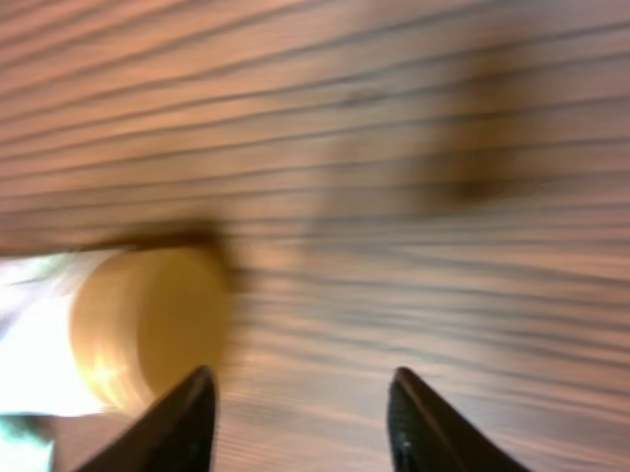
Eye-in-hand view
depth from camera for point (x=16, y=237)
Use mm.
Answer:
It's roughly 175 mm from the lens.
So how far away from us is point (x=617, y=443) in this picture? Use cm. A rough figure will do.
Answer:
That's 13 cm.
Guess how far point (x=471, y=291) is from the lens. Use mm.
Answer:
Its depth is about 126 mm.
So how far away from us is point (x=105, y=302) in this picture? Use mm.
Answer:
119 mm or so.
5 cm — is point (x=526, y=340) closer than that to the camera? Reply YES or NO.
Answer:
NO
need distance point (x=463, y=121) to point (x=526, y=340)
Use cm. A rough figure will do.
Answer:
My estimate is 7 cm.
